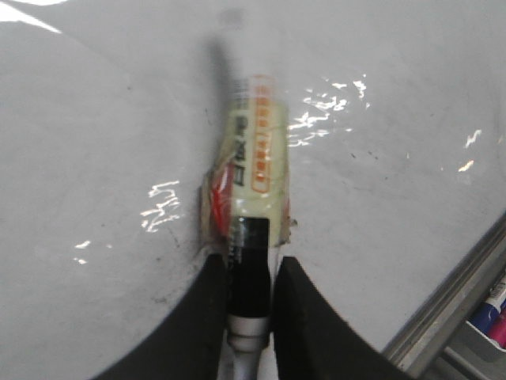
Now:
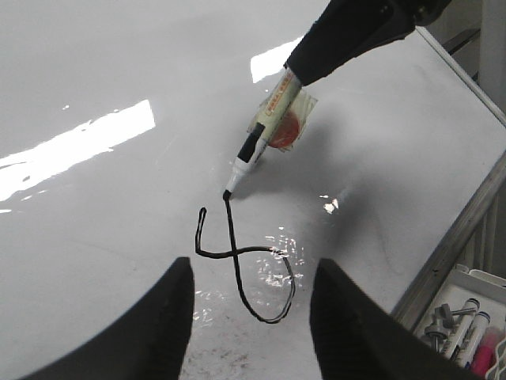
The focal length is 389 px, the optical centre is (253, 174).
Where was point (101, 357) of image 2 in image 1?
on the gripper
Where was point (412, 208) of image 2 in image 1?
out of view
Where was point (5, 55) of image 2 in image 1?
out of view
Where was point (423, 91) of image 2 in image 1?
out of view
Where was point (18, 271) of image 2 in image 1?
out of view
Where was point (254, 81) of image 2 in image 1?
out of view
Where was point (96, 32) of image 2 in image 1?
out of view
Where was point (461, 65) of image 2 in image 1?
out of view
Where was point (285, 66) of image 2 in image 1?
moved
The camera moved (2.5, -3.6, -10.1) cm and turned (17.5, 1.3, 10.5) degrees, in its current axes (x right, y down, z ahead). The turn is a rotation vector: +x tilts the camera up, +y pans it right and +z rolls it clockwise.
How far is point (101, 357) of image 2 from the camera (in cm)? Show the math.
In image 1: it moves with the camera, so can't triangulate
Depth ~ 6.5 cm
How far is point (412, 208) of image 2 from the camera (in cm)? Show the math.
In image 1: out of view, so can't triangulate
Depth ~ 36.5 cm
